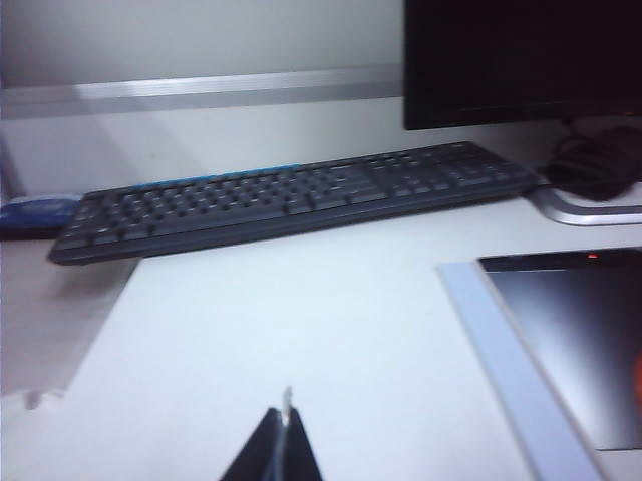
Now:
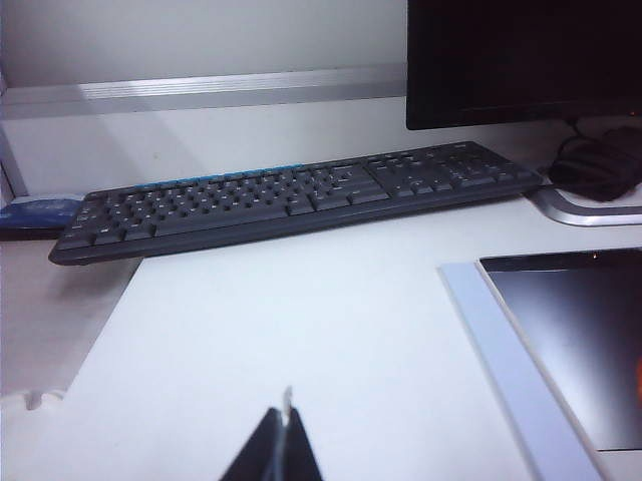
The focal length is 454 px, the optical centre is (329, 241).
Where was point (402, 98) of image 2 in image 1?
[400, 98]
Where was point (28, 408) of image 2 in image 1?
[27, 407]
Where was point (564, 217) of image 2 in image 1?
[561, 217]
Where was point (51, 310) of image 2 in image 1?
[50, 310]
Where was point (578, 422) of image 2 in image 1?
[576, 421]
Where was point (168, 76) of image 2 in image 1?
[166, 76]
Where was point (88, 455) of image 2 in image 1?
[88, 455]
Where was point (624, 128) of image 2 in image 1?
[621, 129]
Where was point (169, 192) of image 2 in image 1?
[167, 192]
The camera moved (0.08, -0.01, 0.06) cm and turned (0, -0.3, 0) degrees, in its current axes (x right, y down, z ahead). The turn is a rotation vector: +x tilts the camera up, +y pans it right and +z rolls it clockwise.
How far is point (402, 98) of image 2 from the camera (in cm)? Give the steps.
Match in image 1: (400, 98)
Lens distortion: small
Without the rotation = (400, 98) rotated by (0, 0.3, 0) degrees = (402, 98)
Parallax in x = 402 - 402 = 0 px, too small to triangulate
Depth by eye: about 55.7 cm
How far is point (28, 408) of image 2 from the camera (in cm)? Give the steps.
Match in image 1: (27, 407)
Lens distortion: small
Without the rotation = (27, 407) rotated by (0, 0.3, 0) degrees = (30, 406)
Parallax in x = 30 - 28 = 2 px, too small to triangulate
Depth by eye: about 25.0 cm
